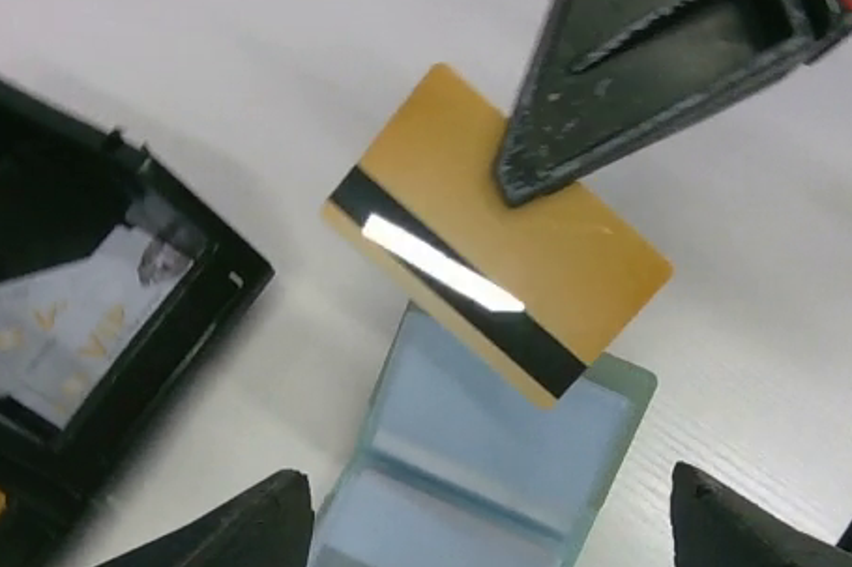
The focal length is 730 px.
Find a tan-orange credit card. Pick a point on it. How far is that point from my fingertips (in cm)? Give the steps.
Where the fingertips would meet: pixel (488, 486), depth ~ 14.9 cm
Tan-orange credit card: pixel (542, 279), depth ~ 19.5 cm
Forward = object depth - fingertip depth = 19.5 - 14.9 = 4.6 cm
Right of the fingertips ~ 1.5 cm
Down from the fingertips ~ -4.9 cm
Straight-line distance = sqrt(forward**2 + right**2 + down**2) = sqrt(4.6**2 + 1.5**2 + (-4.9)**2) = 6.9 cm
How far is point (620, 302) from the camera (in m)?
0.195
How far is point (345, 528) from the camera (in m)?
0.293
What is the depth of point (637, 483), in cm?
30.6
